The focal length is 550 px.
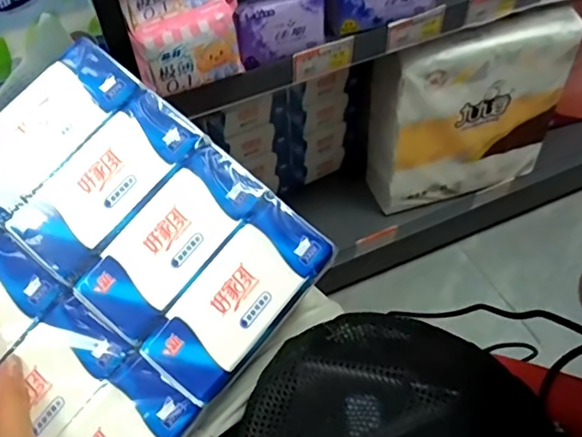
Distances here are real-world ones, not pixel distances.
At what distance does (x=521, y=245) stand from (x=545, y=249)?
4.6 centimetres

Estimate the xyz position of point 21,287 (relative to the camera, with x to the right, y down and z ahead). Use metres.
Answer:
(-0.171, 0.044, 0.342)

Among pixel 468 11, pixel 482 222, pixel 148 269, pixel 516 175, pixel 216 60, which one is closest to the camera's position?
pixel 148 269

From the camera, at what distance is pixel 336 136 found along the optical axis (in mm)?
909

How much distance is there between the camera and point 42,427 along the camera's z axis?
0.331m

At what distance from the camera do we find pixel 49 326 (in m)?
0.342

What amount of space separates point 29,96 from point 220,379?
0.740 feet

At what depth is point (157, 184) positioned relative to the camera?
358 mm

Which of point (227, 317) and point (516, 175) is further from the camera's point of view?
point (516, 175)

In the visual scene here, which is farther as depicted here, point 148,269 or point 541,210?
point 541,210

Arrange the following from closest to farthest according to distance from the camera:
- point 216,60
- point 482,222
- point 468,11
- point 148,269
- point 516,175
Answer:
point 148,269, point 216,60, point 468,11, point 516,175, point 482,222

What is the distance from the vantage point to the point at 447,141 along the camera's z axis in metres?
0.814

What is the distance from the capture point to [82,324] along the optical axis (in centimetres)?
34.1

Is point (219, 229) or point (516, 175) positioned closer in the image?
point (219, 229)

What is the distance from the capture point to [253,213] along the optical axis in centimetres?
36.0

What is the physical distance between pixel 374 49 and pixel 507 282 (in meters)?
0.546

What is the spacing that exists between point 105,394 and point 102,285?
0.066 meters

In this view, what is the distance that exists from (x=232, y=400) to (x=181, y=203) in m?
0.148

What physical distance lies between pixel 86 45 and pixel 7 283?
16.6 cm

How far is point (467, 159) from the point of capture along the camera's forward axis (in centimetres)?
88.7

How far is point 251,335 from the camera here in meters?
0.350

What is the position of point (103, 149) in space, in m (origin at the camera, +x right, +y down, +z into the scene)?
(-0.124, -0.046, 0.355)

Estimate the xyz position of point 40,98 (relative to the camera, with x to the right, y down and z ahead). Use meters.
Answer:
(-0.169, -0.081, 0.358)
